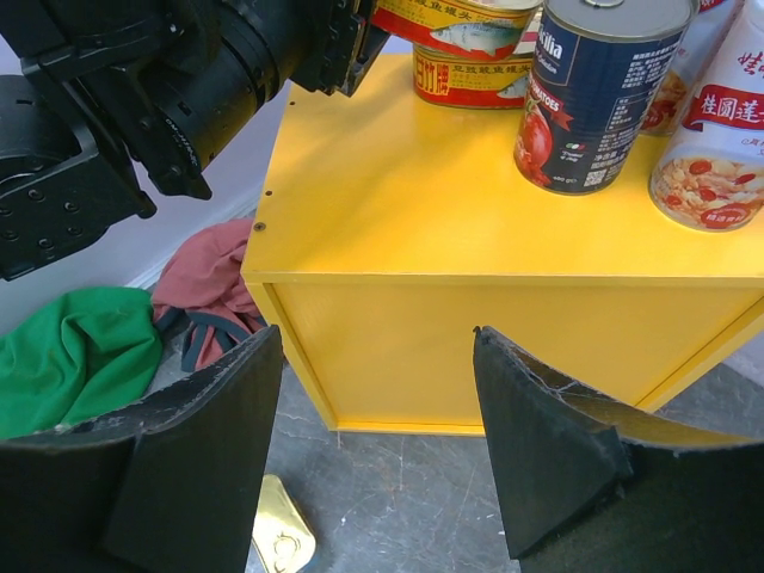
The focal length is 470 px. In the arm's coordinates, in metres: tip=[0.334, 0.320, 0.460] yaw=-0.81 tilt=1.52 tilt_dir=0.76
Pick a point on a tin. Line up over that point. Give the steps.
Tin: at (466, 29)
Where the gripper would land: (403, 540)
Error right in the image ~ 0.056 m
Error up in the image ~ 0.227 m
Image right, in the arm's axes = (cos(yaw), sin(yaw)) = (cos(-0.81), sin(-0.81)) = (0.689, -0.724)
Image up, in the arm's axes = (-sin(yaw), cos(yaw)) = (0.724, 0.689)
Move = error right * image right + error up * image up = 0.056 * (0.689, -0.724) + 0.227 * (0.724, 0.689) = (0.203, 0.116) m
Target = tip + move = (0.334, 0.320) + (0.203, 0.116) = (0.537, 0.436) m
Length of the move = sqrt(0.203**2 + 0.116**2) = 0.234 m
Lined up before the move (within 0.02 m)? 0.234 >= 0.02, so no
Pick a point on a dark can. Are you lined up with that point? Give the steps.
Dark can: at (603, 54)
Where the gripper would land: (403, 540)
Error right in the image ~ 0.114 m
Error up in the image ~ 0.153 m
Image right, in the arm's axes = (cos(yaw), sin(yaw)) = (cos(-0.81), sin(-0.81)) = (0.689, -0.724)
Image up, in the arm's axes = (-sin(yaw), cos(yaw)) = (0.724, 0.689)
Move = error right * image right + error up * image up = 0.114 * (0.689, -0.724) + 0.153 * (0.724, 0.689) = (0.189, 0.023) m
Target = tip + move = (0.334, 0.320) + (0.189, 0.023) = (0.523, 0.343) m
Length of the move = sqrt(0.189**2 + 0.023**2) = 0.190 m
Lined up (within 0.02 m)? 0.190 >= 0.02, so no
